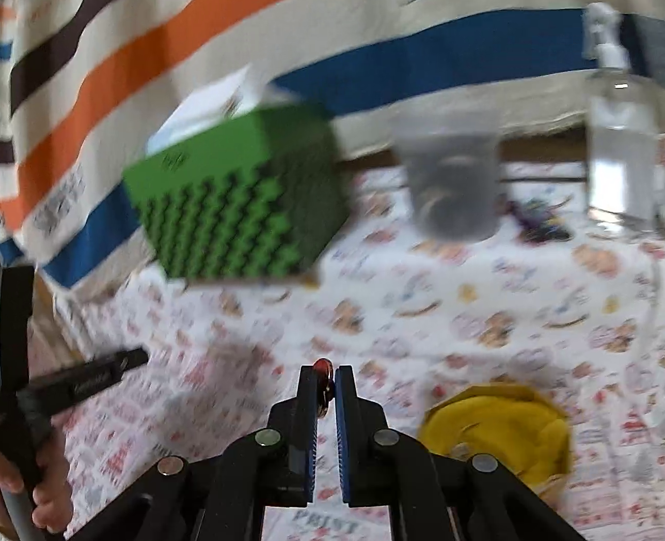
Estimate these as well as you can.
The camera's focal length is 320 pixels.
Of pixel (455, 479) and pixel (237, 194), the one farther from the camera is pixel (237, 194).
Relative to the camera, pixel (264, 35) sits at a depth of 25 cm.
The distance from the camera to pixel (436, 106) is 27 cm.
From where the picture was taken, pixel (335, 460) is about 24 cm away.
The camera sees pixel (355, 110) at a depth of 29 cm.
The distance between the lens and pixel (422, 237) is 26 cm.
